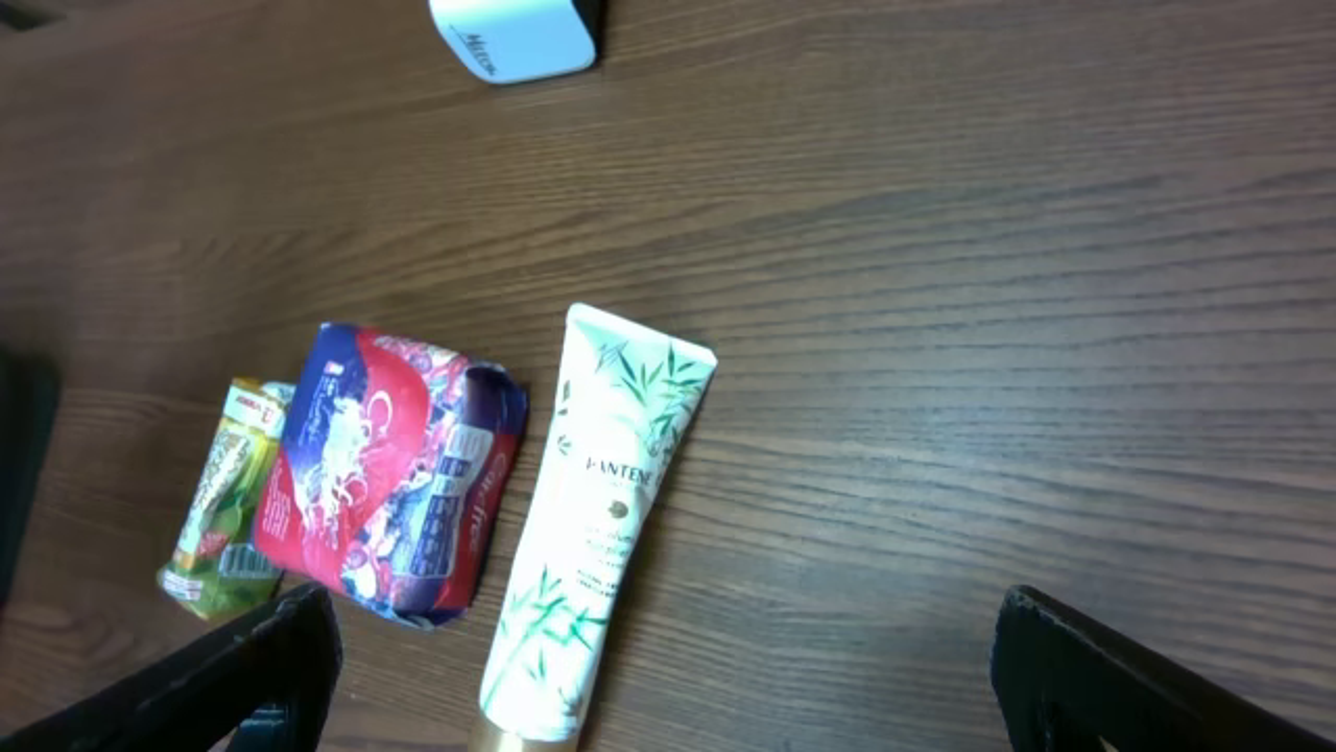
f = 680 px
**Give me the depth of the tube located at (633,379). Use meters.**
Approximately 0.304m

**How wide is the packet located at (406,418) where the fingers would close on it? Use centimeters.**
Approximately 11.1cm

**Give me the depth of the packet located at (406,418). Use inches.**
Approximately 12.3in

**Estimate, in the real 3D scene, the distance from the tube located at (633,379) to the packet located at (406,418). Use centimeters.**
Approximately 10.7cm

